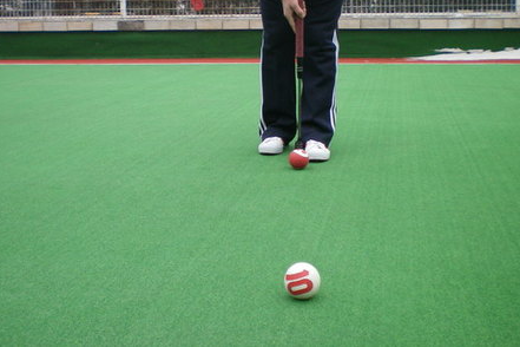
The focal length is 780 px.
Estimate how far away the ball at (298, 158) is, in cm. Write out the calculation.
Edges: (298, 148), (298, 169)
Physical size ~ 8.0 cm
Apparent size = 169 - 148 = 21 px
Distance from the camera = focal length * physical size / apparent size = 780 * 8.0 / 21 = 297.1 cm
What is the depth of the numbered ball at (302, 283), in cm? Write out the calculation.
Edges: (301, 261), (301, 300)
Physical size ~ 8.0 cm
Apparent size = 300 - 261 = 39 px
Distance from the camera = focal length * physical size / apparent size = 780 * 8.0 / 39 = 160.0 cm
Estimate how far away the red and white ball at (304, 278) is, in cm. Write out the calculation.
Edges: (301, 261), (301, 300)
Physical size ~ 8.0 cm
Apparent size = 300 - 261 = 39 px
Distance from the camera = focal length * physical size / apparent size = 780 * 8.0 / 39 = 160.0 cm
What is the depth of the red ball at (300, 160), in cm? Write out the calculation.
Edges: (298, 148), (298, 169)
Physical size ~ 8.0 cm
Apparent size = 169 - 148 = 21 px
Distance from the camera = focal length * physical size / apparent size = 780 * 8.0 / 21 = 297.1 cm
